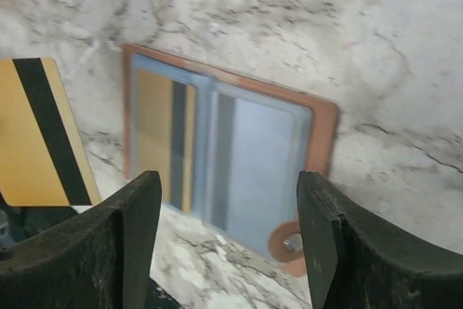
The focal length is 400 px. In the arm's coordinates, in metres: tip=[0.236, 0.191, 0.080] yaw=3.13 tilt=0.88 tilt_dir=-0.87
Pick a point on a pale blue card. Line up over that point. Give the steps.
Pale blue card: at (260, 154)
Going straight down, the gripper lands at: (318, 137)
Gap right in the image ~ -0.036 m
Gap up in the image ~ -0.016 m
Image right, in the arm's axes = (cos(yaw), sin(yaw)) = (cos(3.13), sin(3.13)) = (-1.000, 0.012)
Image up, in the arm's axes = (-sin(yaw), cos(yaw)) = (-0.012, -1.000)
Move = gap right * image right + gap up * image up = -0.036 * (-1.000, 0.012) + (-0.016) * (-0.012, -1.000) = (0.036, 0.016) m
Target = tip + move = (0.236, 0.191) + (0.036, 0.016) = (0.272, 0.207) m
Distance to move = sqrt(0.036**2 + 0.016**2) = 0.039 m
Lined up already (within 0.02 m)? 0.039 >= 0.02, so no
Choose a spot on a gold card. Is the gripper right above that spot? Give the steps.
Gold card: at (153, 127)
Going straight down, the gripper lands at: (318, 137)
Gap right in the image ~ -0.127 m
Gap up in the image ~ -0.014 m, after correcting for the viewing angle (in raw pixels, the point is above the landing spot)
Image right, in the arm's axes = (cos(yaw), sin(yaw)) = (cos(3.13), sin(3.13)) = (-1.000, 0.012)
Image up, in the arm's axes = (-sin(yaw), cos(yaw)) = (-0.012, -1.000)
Move = gap right * image right + gap up * image up = -0.127 * (-1.000, 0.012) + (-0.014) * (-0.012, -1.000) = (0.127, 0.012) m
Target = tip + move = (0.236, 0.191) + (0.127, 0.012) = (0.363, 0.203) m
Distance to move = sqrt(0.127**2 + 0.012**2) = 0.128 m
Lined up (within 0.02 m)? 0.128 >= 0.02, so no
